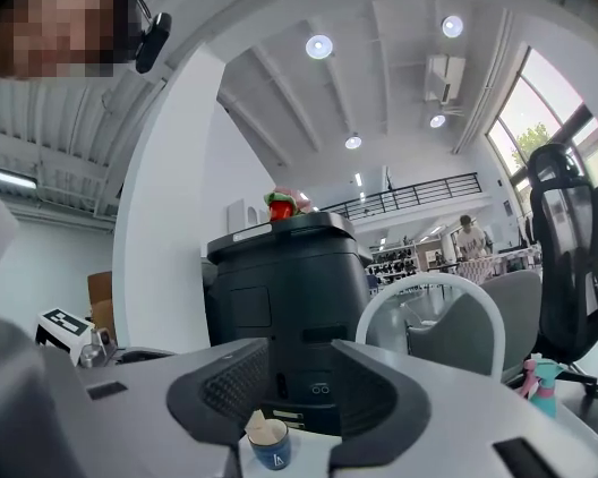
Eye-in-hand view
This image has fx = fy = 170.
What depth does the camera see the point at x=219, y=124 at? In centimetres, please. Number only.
228.0
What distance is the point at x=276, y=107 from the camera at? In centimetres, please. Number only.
440.2
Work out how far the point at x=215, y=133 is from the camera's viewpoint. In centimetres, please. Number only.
216.4
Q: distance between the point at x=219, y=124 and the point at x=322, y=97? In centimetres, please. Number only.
347.9
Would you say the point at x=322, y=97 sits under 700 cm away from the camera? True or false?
true
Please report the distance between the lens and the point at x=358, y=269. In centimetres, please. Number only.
47.5
